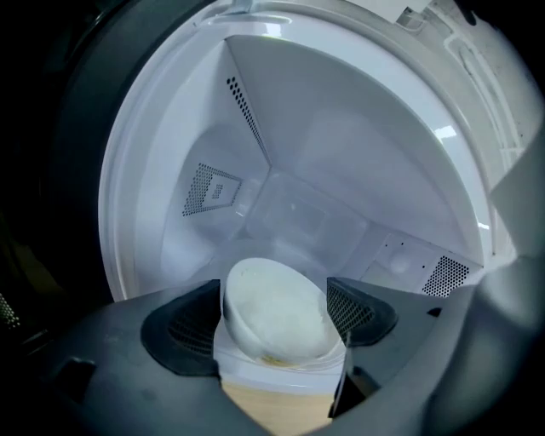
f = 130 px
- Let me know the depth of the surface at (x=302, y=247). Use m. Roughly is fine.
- approx. 0.30 m
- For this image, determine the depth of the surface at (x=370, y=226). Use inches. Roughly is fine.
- approx. 10 in
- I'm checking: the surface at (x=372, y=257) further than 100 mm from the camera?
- yes
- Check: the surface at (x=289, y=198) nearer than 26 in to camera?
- yes
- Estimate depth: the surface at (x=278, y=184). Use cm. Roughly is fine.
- approx. 28 cm
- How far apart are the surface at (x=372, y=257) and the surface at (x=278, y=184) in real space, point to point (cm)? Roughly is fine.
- approx. 26 cm
